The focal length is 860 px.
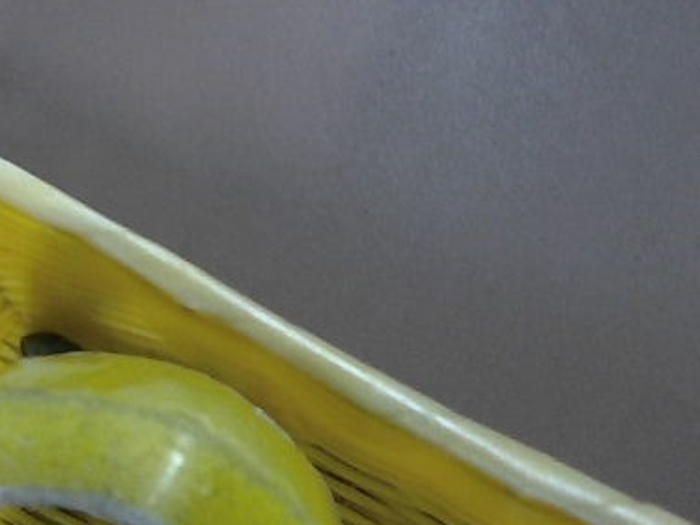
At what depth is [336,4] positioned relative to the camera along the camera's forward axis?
292 millimetres

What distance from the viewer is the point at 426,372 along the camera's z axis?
0.28 meters

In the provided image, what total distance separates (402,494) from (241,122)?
0.420 feet

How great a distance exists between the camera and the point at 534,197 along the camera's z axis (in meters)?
0.29

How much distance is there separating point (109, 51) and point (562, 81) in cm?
15.3

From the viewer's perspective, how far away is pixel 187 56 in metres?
0.29

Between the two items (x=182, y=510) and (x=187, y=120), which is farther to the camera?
(x=187, y=120)

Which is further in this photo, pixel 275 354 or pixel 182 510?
pixel 275 354

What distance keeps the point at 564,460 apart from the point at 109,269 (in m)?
0.15

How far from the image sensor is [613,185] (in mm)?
291

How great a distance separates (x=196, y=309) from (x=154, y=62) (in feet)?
0.37

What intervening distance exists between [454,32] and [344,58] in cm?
3.8

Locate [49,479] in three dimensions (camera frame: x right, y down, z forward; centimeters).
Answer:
(-4.2, 3.0, 11.9)

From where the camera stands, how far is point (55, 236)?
0.21 m

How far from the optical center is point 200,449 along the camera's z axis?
0.12 metres

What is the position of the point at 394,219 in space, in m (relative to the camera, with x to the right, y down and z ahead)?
(0.014, -0.014, 0.284)

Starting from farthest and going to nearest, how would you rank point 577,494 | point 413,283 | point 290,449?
point 413,283
point 577,494
point 290,449

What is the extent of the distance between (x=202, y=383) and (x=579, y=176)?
181mm

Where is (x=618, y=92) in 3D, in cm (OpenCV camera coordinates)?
(8.9, -5.7, 29.5)

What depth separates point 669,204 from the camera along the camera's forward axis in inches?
11.47

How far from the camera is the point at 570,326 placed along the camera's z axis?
0.28 metres

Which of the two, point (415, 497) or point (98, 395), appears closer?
point (98, 395)

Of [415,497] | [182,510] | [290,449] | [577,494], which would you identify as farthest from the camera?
[415,497]
